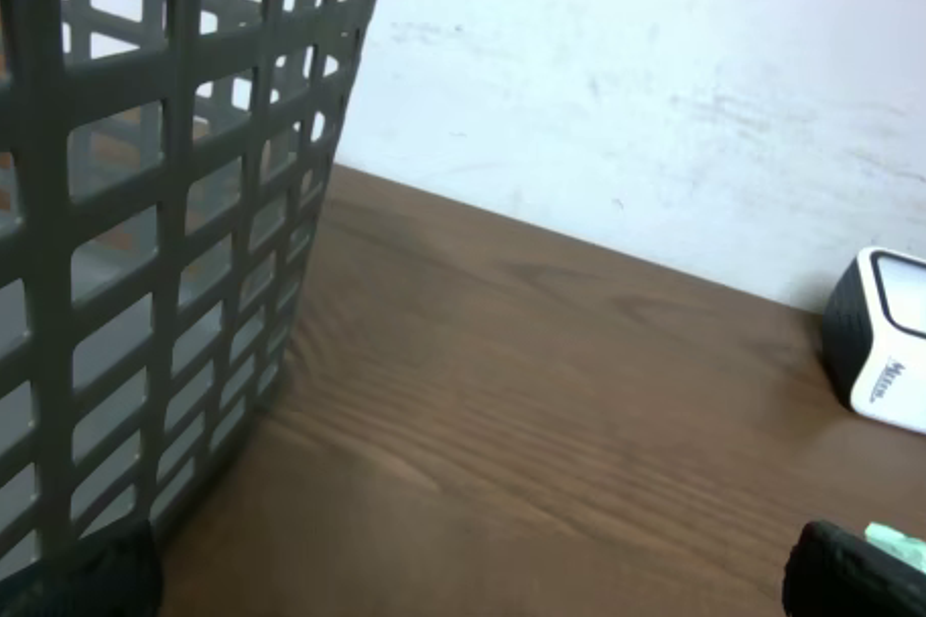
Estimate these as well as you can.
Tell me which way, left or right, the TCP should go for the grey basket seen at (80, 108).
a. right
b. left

b.

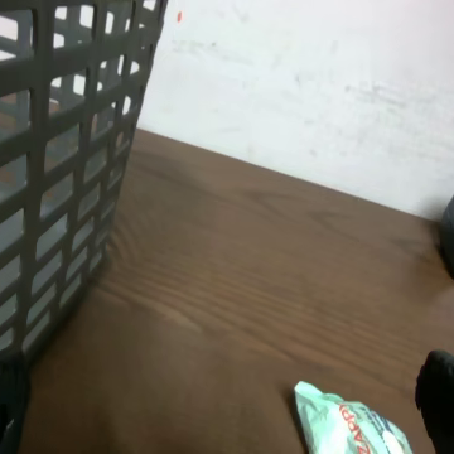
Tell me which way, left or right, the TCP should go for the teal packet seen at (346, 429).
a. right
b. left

a.

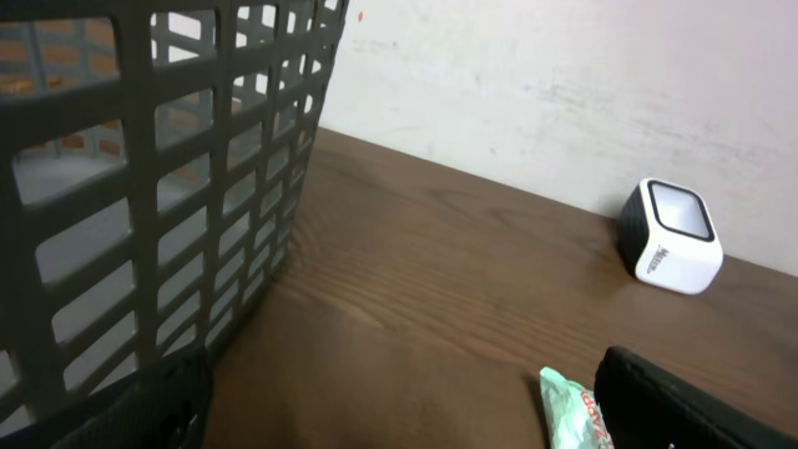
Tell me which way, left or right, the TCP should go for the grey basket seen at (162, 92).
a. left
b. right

a.

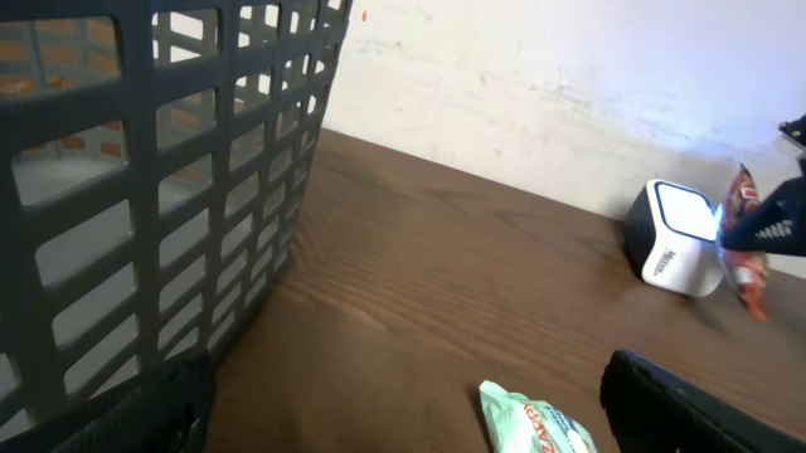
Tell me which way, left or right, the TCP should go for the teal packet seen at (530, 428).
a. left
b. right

b.

